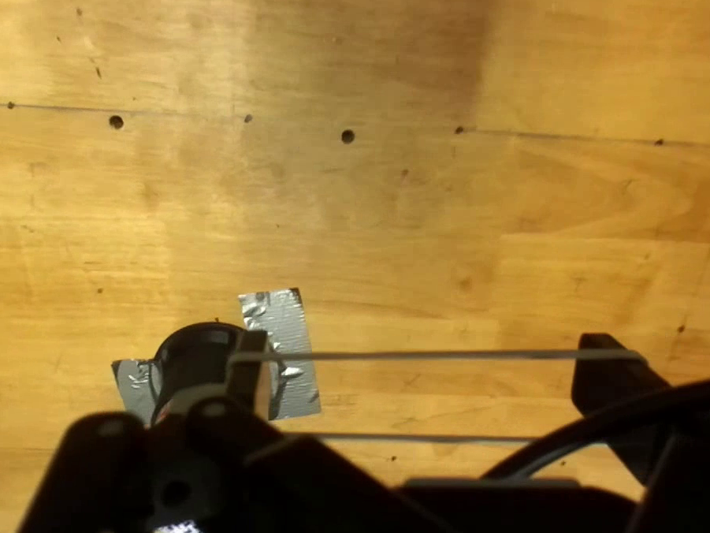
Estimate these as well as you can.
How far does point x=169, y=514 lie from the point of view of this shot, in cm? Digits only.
11.1
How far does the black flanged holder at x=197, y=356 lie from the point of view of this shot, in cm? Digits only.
43.6
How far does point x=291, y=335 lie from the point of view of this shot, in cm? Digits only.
46.7
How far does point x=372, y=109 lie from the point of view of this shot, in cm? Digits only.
39.7
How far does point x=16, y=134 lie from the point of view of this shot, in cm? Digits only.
38.1
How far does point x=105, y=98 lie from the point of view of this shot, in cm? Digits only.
37.7
